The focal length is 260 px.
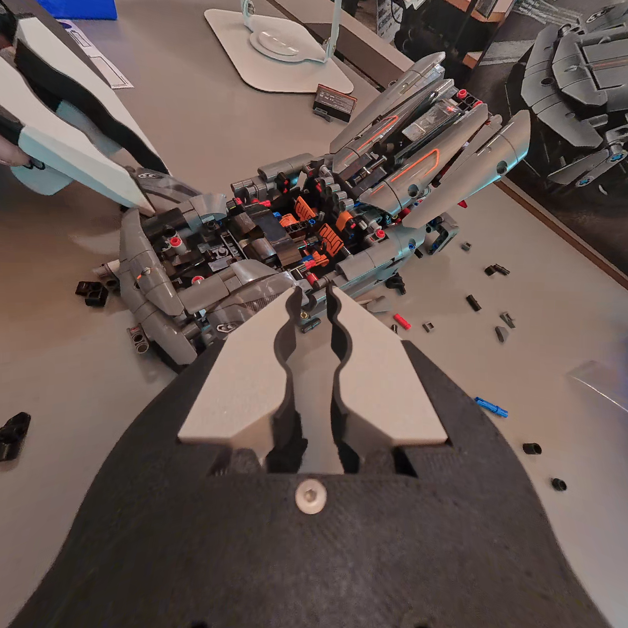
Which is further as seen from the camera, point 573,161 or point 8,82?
point 573,161

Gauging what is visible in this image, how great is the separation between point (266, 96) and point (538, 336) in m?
0.413

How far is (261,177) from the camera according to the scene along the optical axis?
0.688 feet

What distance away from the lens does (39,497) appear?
12.5cm

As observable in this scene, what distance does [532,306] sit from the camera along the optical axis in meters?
0.263

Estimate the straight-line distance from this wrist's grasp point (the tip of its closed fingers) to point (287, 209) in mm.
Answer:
105

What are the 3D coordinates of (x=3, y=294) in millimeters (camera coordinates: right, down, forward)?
(-191, -12, 162)

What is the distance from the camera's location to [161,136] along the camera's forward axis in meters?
0.259

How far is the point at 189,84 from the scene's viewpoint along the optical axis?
1.017 feet

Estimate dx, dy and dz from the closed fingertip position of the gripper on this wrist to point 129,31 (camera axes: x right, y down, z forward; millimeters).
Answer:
(-234, -344, 182)

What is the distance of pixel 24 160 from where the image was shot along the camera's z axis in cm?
14.9

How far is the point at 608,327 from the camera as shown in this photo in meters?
0.273

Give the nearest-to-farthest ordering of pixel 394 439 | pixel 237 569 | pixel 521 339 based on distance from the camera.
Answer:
pixel 237 569, pixel 394 439, pixel 521 339

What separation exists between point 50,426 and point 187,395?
0.416ft

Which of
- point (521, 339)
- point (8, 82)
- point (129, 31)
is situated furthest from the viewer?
point (129, 31)

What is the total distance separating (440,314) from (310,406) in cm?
14.2

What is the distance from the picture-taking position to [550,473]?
186 mm

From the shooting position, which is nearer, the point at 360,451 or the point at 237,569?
the point at 237,569

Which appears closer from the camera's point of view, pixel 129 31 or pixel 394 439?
pixel 394 439

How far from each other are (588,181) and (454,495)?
1.457ft

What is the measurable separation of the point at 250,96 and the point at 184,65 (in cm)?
8.9

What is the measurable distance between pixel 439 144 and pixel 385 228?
0.064m

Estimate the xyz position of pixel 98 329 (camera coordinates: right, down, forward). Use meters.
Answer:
(-0.135, 0.010, 0.165)

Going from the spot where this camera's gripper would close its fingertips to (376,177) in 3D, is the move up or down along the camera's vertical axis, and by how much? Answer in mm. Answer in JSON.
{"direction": "up", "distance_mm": 82}

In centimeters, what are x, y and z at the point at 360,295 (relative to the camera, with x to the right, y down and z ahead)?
(4.0, -1.6, 22.3)

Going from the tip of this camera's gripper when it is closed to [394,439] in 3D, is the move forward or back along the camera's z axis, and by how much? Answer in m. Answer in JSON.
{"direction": "back", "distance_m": 0.089}

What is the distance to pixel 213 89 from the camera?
317mm
